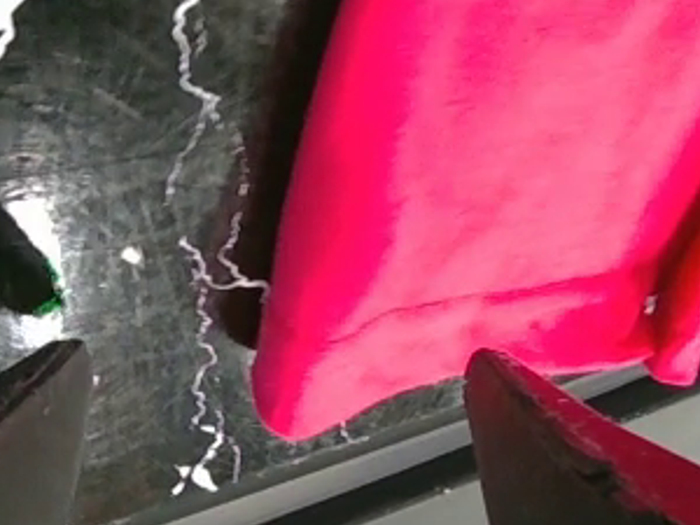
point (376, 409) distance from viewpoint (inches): 8.7
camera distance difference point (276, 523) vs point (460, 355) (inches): 1.9
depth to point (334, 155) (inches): 5.6
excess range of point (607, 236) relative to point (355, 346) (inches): 1.2
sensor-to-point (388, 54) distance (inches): 5.3
